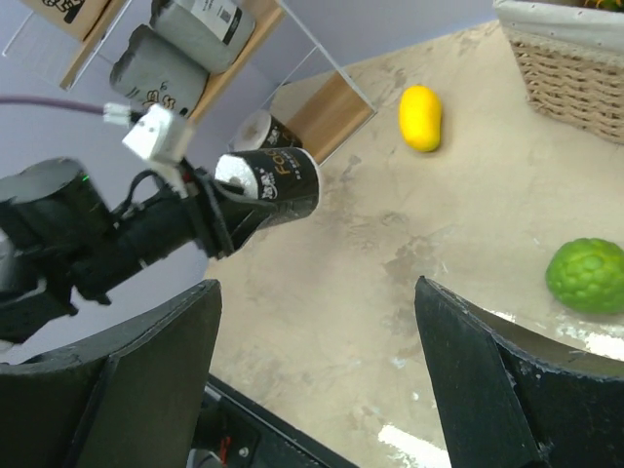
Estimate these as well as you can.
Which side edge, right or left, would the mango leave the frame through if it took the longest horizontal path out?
Left.
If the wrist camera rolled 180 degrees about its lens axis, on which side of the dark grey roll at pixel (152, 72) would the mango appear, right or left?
Left.
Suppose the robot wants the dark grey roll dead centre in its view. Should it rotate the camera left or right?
Left.
